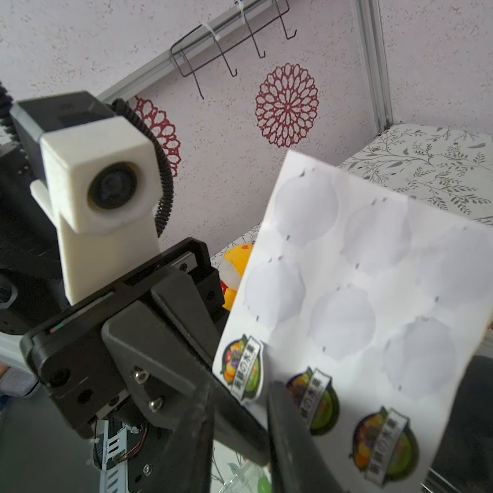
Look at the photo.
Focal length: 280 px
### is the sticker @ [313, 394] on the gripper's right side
yes

